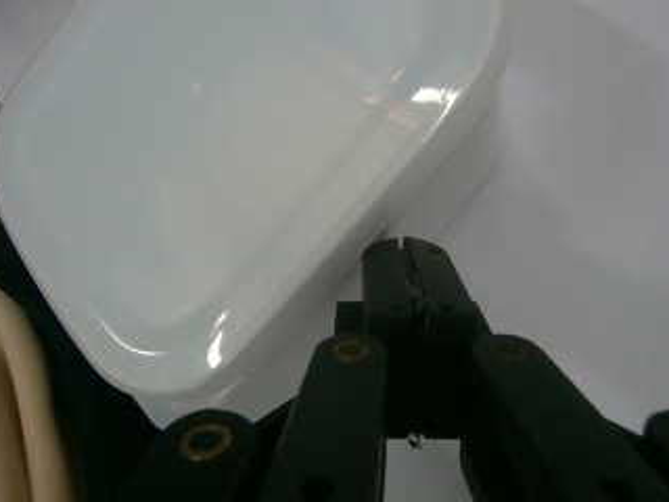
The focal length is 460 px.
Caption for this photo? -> A black robot gripper reaches beside a pale plastic container with a rounded lid on a white surface.
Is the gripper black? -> Yes, it's black.
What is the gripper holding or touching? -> Its closed jaws hold nothing visible, though their tips are at the edge of the plastic container and may be touching it.
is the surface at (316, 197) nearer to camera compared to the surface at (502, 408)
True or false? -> false
